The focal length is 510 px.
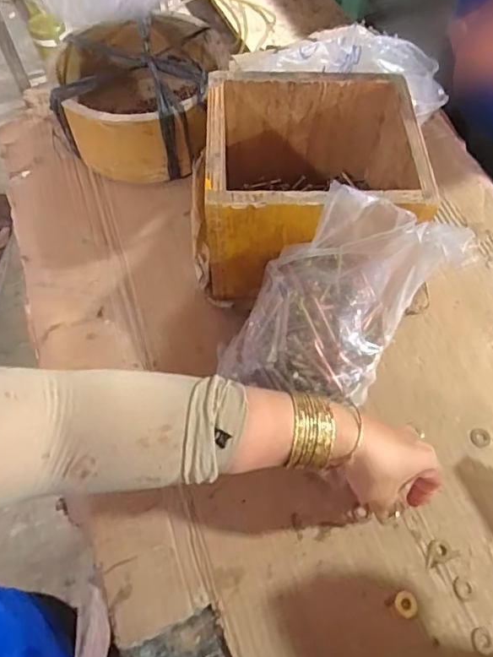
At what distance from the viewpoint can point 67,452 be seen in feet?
1.055

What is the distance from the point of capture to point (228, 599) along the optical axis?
18.33 inches

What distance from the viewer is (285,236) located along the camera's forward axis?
0.478 meters

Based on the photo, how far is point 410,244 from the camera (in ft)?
1.428

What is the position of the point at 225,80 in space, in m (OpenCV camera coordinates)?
(-0.022, -0.258, 0.498)

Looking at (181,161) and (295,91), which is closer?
(295,91)

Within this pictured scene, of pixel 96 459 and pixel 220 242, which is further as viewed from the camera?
pixel 220 242

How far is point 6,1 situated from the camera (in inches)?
86.02

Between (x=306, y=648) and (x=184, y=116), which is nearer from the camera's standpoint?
(x=306, y=648)

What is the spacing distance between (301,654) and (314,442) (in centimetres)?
19.5

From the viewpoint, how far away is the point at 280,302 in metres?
0.477

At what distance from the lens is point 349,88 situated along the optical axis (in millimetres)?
508

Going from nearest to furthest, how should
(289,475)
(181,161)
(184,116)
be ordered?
(289,475)
(184,116)
(181,161)

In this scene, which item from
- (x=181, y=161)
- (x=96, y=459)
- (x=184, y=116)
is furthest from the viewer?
(x=181, y=161)

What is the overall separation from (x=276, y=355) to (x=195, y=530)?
17.1 cm

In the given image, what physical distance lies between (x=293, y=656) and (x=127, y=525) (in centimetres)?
17.3

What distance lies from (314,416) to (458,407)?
0.238 m

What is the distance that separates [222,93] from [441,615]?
1.699ft

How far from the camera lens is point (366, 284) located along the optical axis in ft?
1.495

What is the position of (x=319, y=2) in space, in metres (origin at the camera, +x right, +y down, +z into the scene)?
(0.348, -1.567, 2.236)

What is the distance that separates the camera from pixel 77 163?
681 mm

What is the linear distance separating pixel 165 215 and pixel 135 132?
0.361 ft

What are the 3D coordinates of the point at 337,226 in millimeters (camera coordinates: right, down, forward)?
(79, -90, 433)
